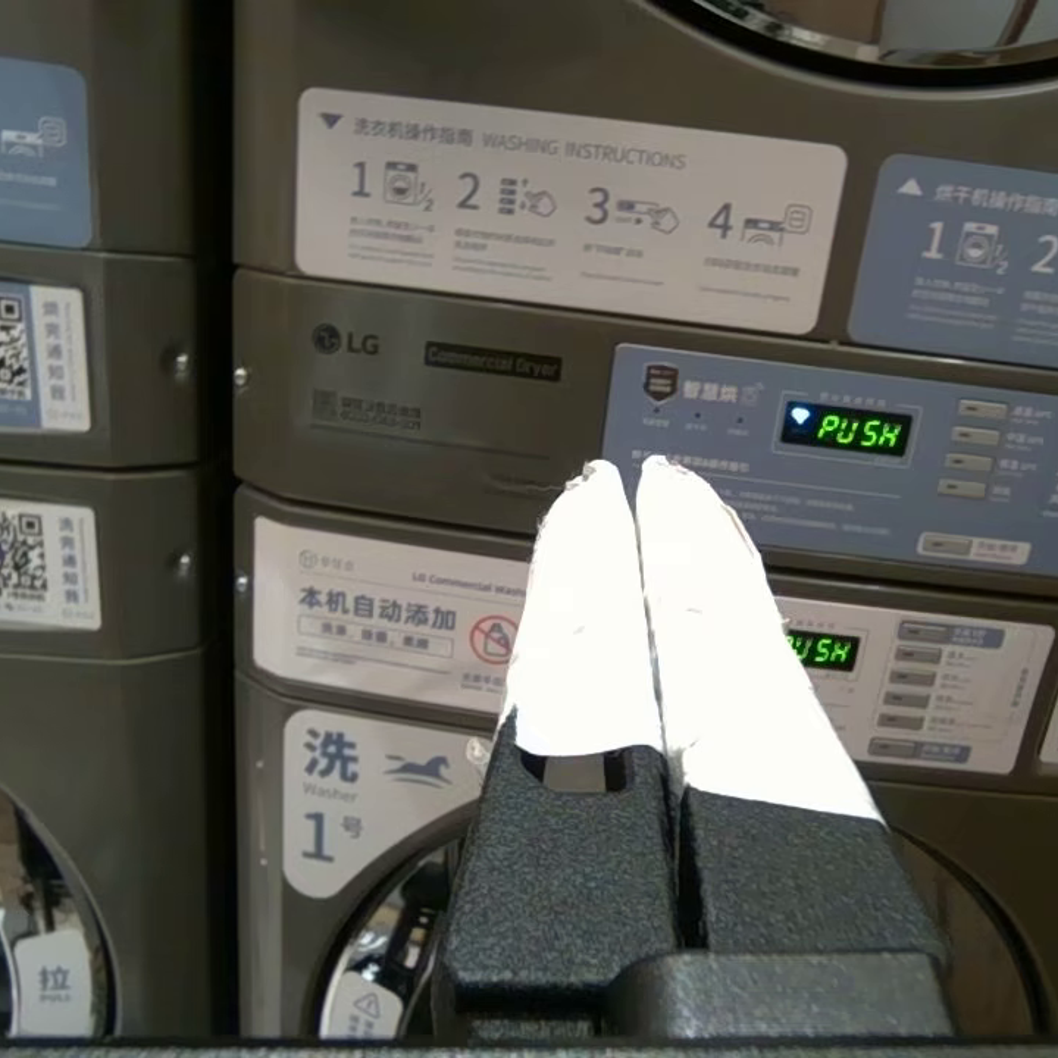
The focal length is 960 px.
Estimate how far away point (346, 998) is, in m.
0.700
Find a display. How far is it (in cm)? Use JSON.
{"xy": [873, 431], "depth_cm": 52.9}
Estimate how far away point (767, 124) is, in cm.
47.9
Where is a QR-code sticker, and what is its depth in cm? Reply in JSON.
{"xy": [16, 545], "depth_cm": 60.9}
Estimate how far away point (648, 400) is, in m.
0.530
